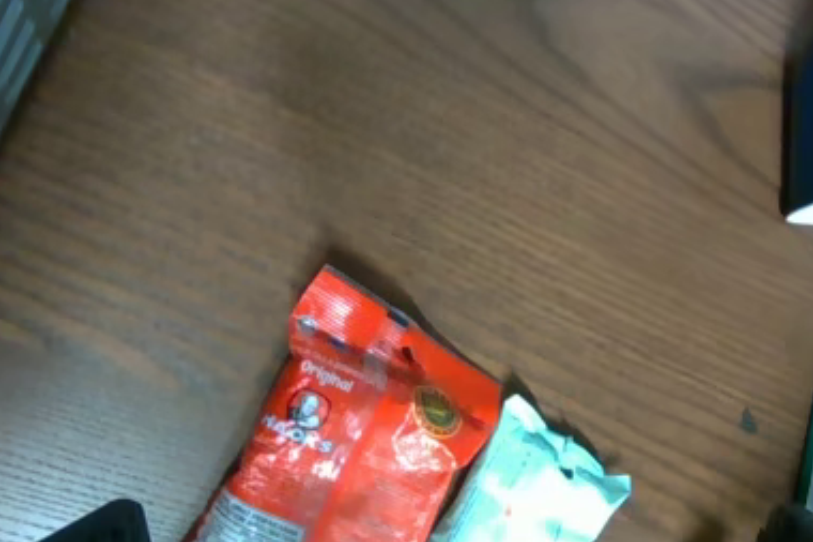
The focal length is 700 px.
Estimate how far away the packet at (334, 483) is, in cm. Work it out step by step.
Real span ≈ 9.0 cm
Endpoints: (251, 442), (429, 531)
Apparent span = sqrt((429 - 251)^2 + (531 - 442)^2) = 199 px
Depth = focal length * real span / apparent span = 700 * 9.0 / 199 = 31.7 cm
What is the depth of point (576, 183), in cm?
37.9
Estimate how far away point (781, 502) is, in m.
0.420
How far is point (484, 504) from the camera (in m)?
0.334
